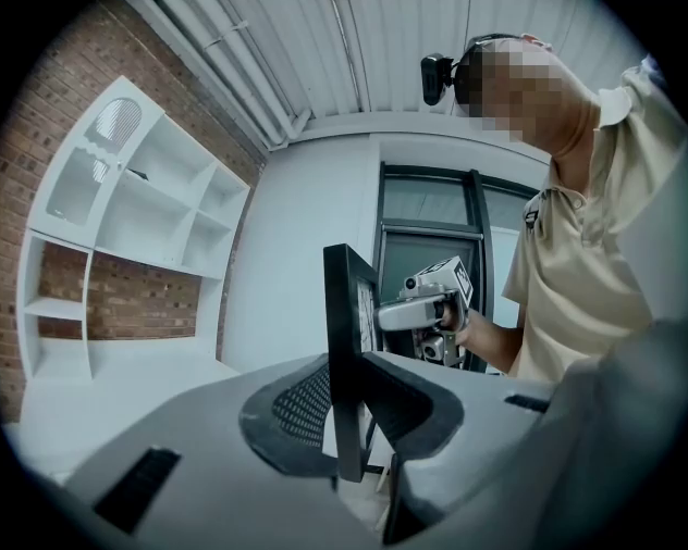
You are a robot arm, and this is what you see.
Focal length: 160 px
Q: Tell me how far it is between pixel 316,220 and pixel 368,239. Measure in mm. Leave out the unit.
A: 446
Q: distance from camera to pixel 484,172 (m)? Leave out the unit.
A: 1.211
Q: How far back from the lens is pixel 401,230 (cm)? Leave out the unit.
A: 128.5
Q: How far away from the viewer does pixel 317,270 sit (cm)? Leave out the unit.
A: 115.1
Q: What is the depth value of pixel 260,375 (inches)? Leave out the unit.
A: 2.8
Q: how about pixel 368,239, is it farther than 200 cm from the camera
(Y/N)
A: N
